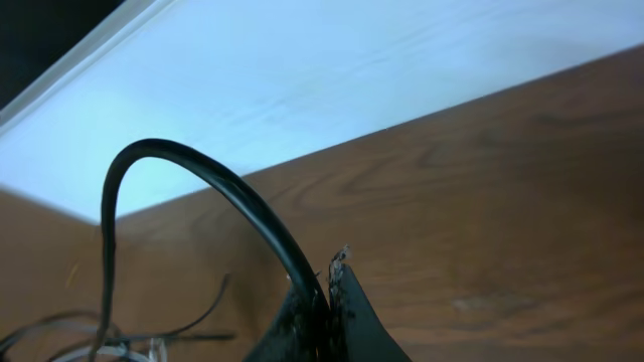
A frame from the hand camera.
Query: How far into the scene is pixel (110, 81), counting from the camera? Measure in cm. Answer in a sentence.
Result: From the look of it, pixel (110, 81) is 53.4 cm from the camera.
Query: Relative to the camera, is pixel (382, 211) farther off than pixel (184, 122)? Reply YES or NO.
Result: NO
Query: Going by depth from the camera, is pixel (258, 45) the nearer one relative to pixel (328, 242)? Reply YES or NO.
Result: YES
